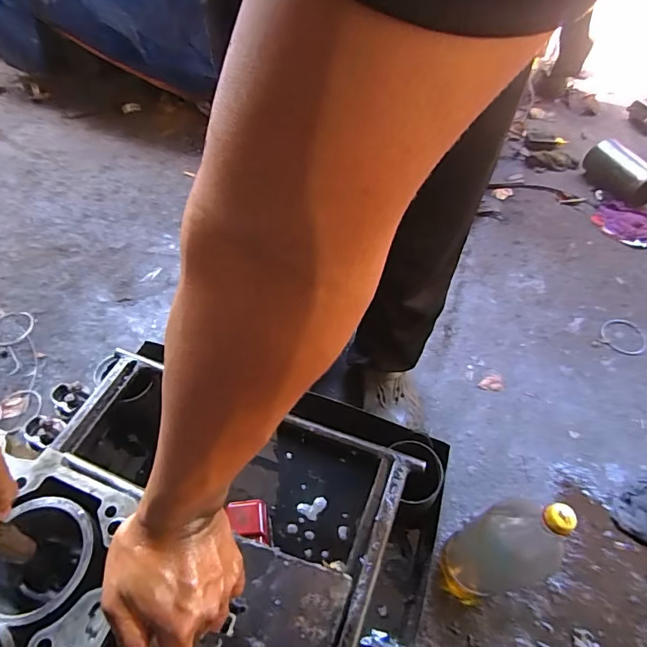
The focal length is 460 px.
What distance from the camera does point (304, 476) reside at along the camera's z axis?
84.9cm

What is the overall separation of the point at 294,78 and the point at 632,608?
3.208 feet

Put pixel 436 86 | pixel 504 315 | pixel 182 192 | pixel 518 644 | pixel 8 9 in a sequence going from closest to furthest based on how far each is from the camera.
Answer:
pixel 436 86 → pixel 518 644 → pixel 504 315 → pixel 182 192 → pixel 8 9

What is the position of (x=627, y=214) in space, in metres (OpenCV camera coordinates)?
(0.902, -0.322, 1.366)

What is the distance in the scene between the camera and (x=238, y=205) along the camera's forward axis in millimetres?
160

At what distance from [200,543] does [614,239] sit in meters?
1.40

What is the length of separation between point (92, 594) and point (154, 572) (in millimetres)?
62

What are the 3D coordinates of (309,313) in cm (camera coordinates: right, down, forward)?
(-0.6, -0.4, 18.1)

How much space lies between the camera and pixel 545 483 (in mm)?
869

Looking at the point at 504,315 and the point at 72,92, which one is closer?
the point at 504,315

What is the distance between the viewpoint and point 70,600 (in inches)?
12.91

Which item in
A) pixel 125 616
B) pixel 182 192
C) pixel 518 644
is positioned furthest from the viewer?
pixel 182 192

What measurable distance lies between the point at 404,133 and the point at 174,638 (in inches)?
13.51

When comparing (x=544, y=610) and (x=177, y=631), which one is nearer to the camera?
(x=177, y=631)

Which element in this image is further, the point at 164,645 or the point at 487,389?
the point at 487,389

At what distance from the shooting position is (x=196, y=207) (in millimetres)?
183

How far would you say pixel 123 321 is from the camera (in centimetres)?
107.8

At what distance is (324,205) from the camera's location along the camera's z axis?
0.15m

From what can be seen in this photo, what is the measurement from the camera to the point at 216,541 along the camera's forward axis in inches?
13.61

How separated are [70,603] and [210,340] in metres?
0.26

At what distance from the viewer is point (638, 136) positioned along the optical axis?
5.469 feet

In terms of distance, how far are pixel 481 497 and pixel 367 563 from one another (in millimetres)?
329

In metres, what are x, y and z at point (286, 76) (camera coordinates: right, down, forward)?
(-0.010, -0.067, 0.123)
